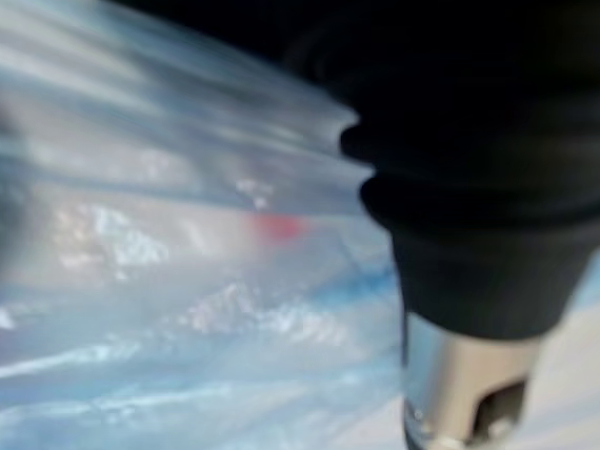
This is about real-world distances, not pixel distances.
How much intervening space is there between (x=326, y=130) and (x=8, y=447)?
0.607ft

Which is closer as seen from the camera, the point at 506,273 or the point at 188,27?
the point at 506,273

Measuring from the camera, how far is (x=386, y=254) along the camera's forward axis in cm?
15.9

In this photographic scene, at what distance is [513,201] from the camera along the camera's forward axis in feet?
0.232

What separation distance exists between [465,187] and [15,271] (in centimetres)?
14.8

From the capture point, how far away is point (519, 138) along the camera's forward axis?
0.205 feet

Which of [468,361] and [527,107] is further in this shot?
[468,361]

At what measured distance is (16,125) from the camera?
0.376 feet

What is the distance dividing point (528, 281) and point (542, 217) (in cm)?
1.9

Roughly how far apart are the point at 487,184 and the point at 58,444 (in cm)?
18.6

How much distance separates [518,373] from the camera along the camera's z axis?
0.109 meters

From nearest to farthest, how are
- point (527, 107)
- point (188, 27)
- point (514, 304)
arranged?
point (527, 107) → point (514, 304) → point (188, 27)

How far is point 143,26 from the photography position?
0.145 metres

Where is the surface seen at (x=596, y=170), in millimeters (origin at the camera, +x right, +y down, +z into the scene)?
(60, -11, 65)

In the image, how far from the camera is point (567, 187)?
0.067 metres

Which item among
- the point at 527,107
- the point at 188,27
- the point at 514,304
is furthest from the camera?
the point at 188,27

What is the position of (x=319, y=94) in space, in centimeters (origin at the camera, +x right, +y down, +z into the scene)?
(0.8, -5.2, 13.5)

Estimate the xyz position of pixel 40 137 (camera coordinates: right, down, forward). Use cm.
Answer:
(-8.8, -3.0, 11.7)

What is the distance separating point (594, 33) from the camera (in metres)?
0.052

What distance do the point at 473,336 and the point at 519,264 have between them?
0.094 ft

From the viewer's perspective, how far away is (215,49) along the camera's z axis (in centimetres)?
13.7
